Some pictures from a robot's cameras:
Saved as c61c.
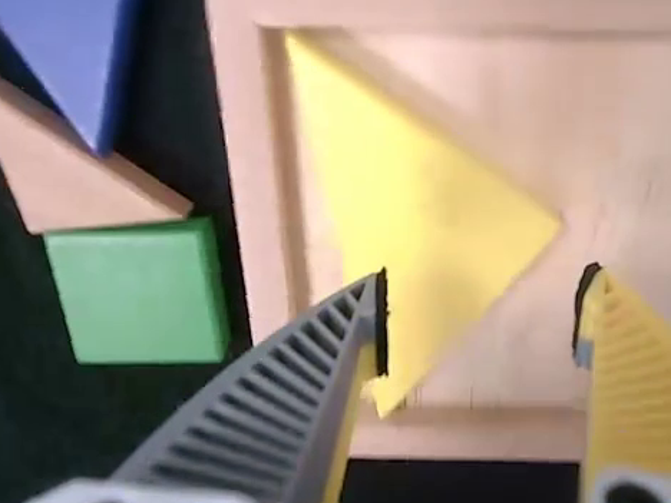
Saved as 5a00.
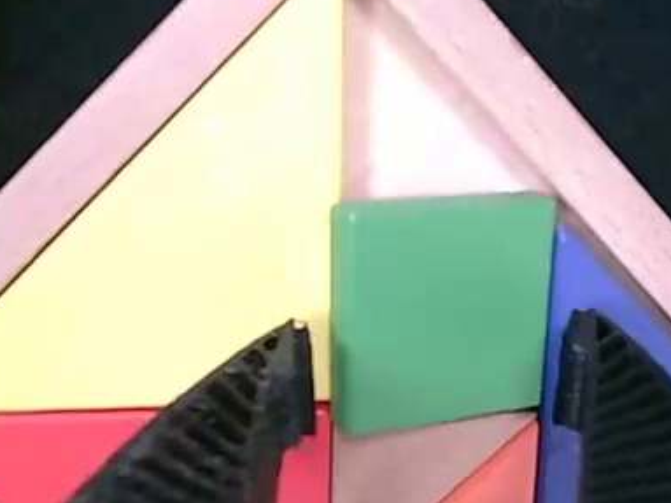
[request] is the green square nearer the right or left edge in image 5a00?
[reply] right
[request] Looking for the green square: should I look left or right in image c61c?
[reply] left
